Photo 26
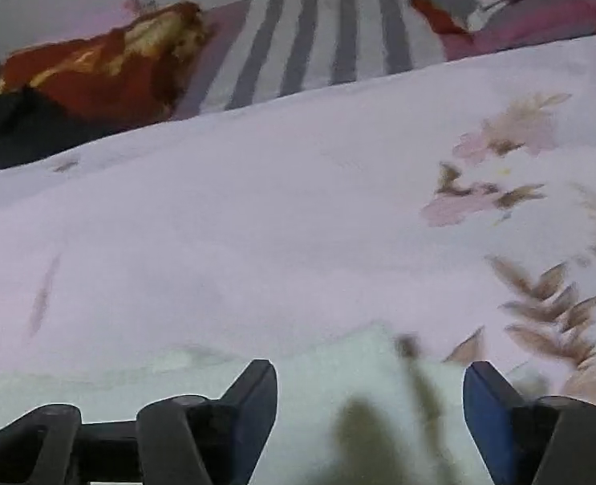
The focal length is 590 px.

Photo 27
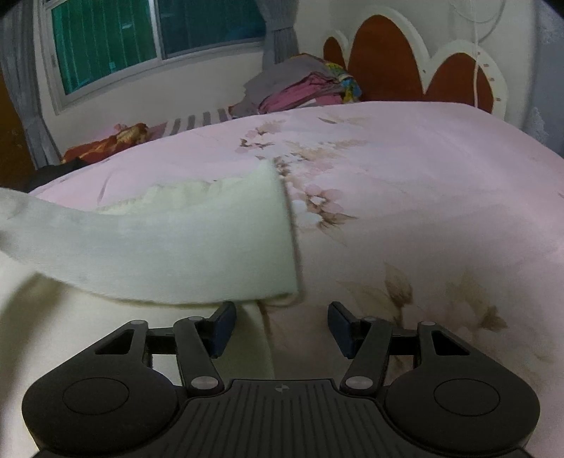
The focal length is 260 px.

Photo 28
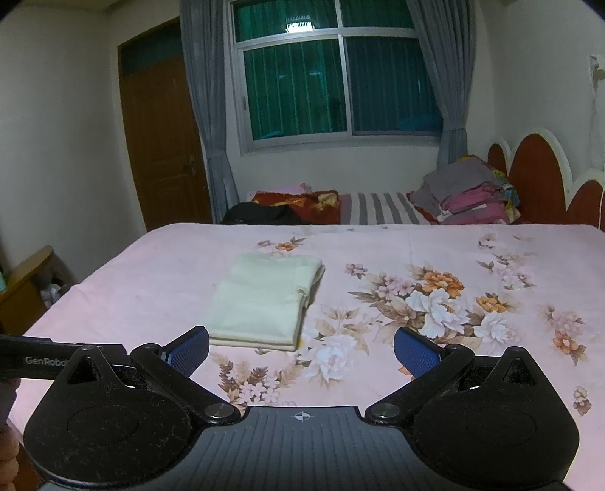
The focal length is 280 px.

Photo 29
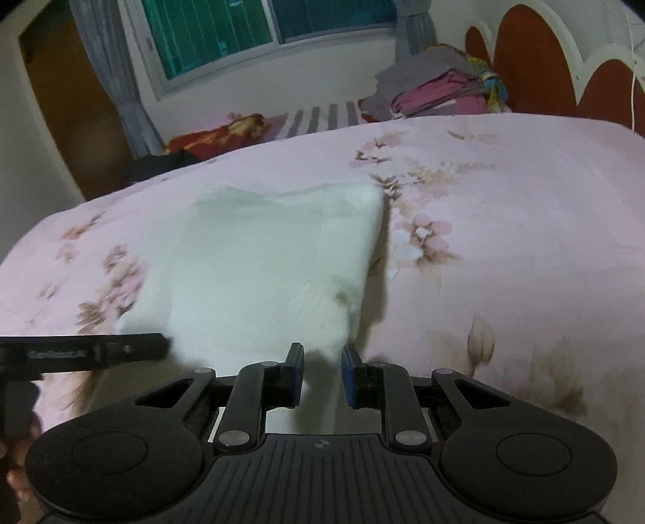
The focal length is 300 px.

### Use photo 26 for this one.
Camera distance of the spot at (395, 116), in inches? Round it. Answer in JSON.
{"value_in": 13}

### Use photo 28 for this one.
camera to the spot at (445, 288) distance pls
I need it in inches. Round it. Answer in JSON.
{"value_in": 19}

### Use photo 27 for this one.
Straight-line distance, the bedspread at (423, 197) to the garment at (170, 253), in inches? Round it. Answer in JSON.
{"value_in": 9}

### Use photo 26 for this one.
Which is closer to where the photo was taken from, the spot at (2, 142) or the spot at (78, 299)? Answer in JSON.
{"value": "spot at (78, 299)"}

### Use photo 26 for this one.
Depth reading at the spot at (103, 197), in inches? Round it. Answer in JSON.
{"value_in": 14}

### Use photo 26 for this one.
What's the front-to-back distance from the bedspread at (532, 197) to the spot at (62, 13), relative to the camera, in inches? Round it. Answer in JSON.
{"value_in": 55}

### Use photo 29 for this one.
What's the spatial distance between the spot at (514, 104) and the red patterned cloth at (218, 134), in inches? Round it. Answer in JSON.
{"value_in": 53}

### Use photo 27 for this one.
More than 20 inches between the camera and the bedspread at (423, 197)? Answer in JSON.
{"value": false}

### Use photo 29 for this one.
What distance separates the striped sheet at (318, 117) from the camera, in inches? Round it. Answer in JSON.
{"value_in": 55}

